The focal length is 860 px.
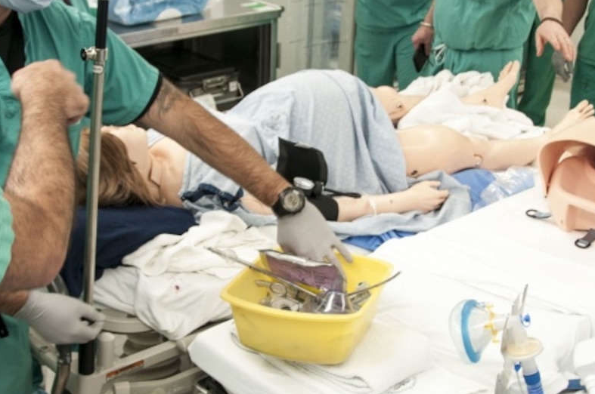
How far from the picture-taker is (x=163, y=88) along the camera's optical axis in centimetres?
182

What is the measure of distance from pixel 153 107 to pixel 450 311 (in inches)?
29.1

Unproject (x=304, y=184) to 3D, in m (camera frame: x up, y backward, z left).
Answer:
(0.03, -2.05, -0.02)

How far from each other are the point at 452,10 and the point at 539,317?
86.8 inches

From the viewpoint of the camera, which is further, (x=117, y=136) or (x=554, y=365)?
(x=117, y=136)

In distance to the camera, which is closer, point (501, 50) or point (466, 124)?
point (466, 124)

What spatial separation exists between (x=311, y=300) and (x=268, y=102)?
4.05 feet

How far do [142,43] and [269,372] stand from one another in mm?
2142

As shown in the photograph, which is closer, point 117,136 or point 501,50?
point 117,136

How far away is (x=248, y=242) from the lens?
2175 mm

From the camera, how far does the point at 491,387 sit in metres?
1.56

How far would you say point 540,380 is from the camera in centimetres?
132

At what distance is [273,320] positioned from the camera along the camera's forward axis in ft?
4.85

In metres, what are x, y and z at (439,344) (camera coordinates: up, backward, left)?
(-0.28, -1.67, -0.27)

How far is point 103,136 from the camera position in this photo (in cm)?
225

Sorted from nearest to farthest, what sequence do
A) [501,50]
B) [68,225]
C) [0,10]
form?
1. [68,225]
2. [0,10]
3. [501,50]

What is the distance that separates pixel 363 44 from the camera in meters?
4.48

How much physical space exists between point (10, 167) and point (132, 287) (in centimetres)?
85

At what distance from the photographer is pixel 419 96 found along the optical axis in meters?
3.32

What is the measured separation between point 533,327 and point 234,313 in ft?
1.98

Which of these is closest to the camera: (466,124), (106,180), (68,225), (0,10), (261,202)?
(68,225)

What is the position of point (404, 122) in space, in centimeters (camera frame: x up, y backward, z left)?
(27, -307, -38)

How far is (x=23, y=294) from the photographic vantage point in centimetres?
155
